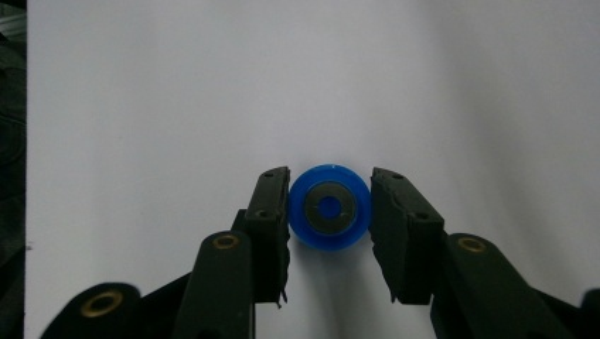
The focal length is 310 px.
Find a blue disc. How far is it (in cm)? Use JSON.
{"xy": [330, 195], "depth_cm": 8.9}
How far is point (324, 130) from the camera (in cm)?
13.2
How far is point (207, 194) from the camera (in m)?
0.13
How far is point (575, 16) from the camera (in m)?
0.14
